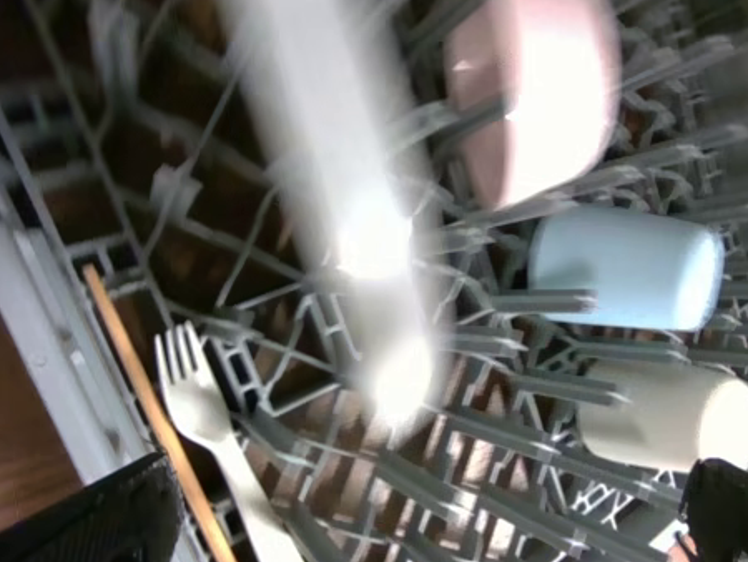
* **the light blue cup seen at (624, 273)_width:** 6.5 centimetres
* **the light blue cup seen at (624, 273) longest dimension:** 10.4 centimetres
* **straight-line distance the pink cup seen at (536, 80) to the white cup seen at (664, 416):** 20.2 centimetres
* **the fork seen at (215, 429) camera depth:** 24.0 centimetres
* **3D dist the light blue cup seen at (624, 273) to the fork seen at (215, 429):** 21.5 centimetres
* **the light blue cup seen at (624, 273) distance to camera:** 28.4 centimetres
